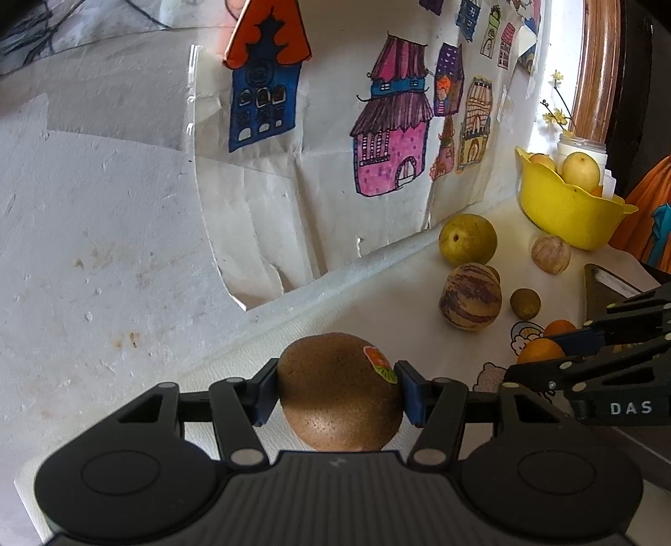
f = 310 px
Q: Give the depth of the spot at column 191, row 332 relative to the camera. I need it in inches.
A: 6.3 in, roughly.
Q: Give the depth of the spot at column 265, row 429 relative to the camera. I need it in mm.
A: The depth is 147 mm.
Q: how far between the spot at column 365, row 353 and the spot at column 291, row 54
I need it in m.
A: That's roughly 0.140 m.
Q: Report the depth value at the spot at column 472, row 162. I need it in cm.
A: The spot at column 472, row 162 sits about 29.0 cm away.
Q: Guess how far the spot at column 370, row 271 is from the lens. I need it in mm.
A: Close to 255 mm.
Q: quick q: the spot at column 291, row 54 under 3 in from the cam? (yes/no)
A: No
